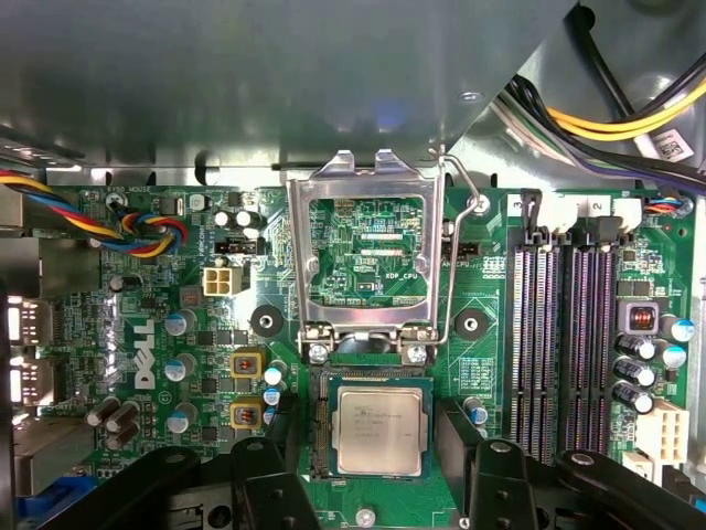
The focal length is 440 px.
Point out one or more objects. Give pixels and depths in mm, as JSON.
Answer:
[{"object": "cpu", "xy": [381, 430], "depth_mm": 157}, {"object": "socket", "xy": [320, 436], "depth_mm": 160}]

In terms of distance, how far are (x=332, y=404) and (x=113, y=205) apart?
108 mm

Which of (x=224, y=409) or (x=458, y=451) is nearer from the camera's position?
(x=458, y=451)

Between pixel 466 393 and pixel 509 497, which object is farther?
pixel 466 393

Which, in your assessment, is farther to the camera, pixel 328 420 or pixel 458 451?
pixel 328 420

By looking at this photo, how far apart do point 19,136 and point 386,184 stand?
0.108 metres

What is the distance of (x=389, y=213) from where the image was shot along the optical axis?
0.519 ft

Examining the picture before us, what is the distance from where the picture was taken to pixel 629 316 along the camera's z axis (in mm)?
151

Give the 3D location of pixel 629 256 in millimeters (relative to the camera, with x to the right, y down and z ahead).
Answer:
(101, -6, 156)

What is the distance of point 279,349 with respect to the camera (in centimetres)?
16.2

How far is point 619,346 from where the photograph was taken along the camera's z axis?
156 millimetres

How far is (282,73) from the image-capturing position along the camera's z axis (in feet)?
0.260

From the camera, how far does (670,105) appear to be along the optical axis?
11.5cm

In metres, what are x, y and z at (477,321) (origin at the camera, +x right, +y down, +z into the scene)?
(0.046, 0.018, 0.159)

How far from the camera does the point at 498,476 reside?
93 millimetres

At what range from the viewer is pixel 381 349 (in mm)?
157

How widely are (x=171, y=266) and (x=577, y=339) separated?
14.9 centimetres

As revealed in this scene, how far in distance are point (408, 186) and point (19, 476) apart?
0.148 meters
